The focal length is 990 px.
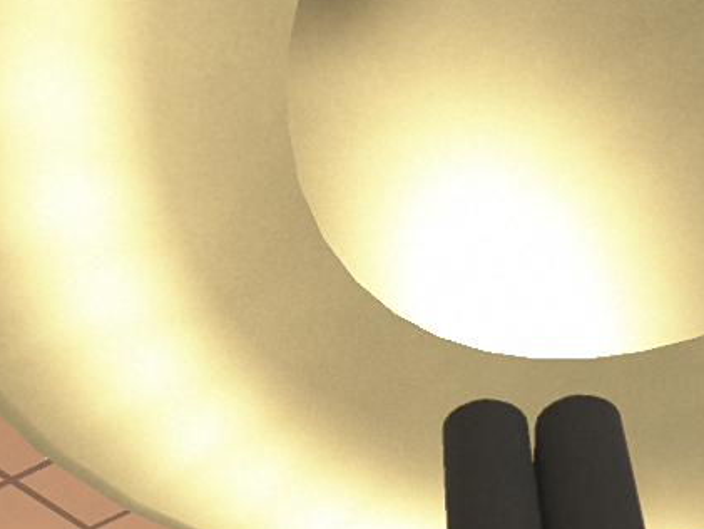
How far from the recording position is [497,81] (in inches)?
5.82

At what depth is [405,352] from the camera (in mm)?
184

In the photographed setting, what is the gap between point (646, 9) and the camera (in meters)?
0.144

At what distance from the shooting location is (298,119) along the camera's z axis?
0.146m

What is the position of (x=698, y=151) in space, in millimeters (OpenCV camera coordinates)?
(59, -19, 166)

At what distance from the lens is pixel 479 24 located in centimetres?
14.1

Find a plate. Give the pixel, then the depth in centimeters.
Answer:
(450, 164), 15.7 centimeters

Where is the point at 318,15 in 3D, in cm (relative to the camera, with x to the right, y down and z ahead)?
(-0.4, -3.3, 13.5)

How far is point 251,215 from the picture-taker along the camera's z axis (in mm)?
153

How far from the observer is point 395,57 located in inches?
5.58

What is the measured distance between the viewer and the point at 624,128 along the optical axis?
0.159 m
